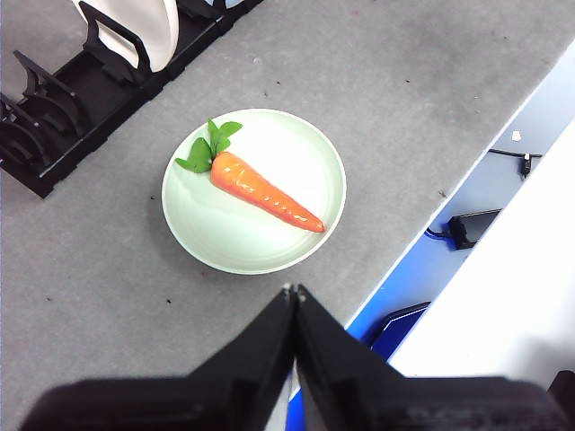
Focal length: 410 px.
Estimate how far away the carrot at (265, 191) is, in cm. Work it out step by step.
Actual span ≈ 14.0 cm
Edge pixels: (212, 163), (323, 223)
Span in the image = √((323 − 212)² + (223 − 163)²) = 126 px
Distance from the camera = focal length × actual span ÷ span in the image = 410 × 14.0 ÷ 126 = 45.6 cm
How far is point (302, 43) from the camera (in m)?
0.56
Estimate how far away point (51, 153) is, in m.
0.47
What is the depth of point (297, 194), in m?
0.46
